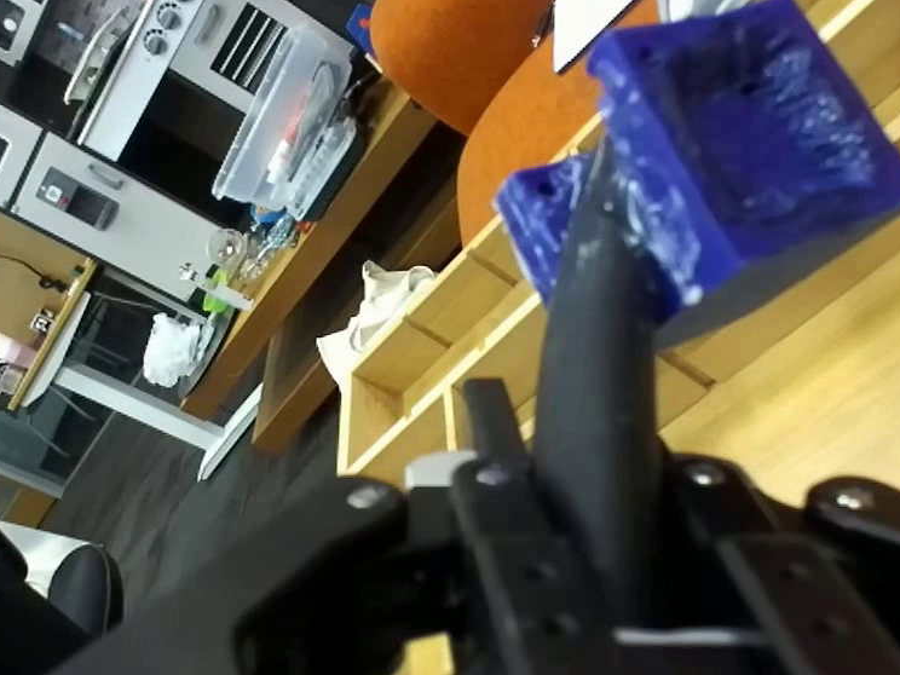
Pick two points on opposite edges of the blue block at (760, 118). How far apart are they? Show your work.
Physical size ≈ 4.3 cm
Edges: (628, 206), (840, 66)
Size in the image = √((840 - 628)² + (206 - 66)²) = 254 px
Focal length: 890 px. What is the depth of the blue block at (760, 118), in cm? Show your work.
Depth = focal length × physical size / size in the image = 890 × 4.3 / 254 = 15.1 cm
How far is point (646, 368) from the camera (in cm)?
13.9
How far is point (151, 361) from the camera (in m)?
2.297
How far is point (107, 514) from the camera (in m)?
3.896
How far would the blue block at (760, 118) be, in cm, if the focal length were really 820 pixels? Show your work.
Depth = focal length × physical size / size in the image = 820 × 4.3 / 254 = 13.9 cm
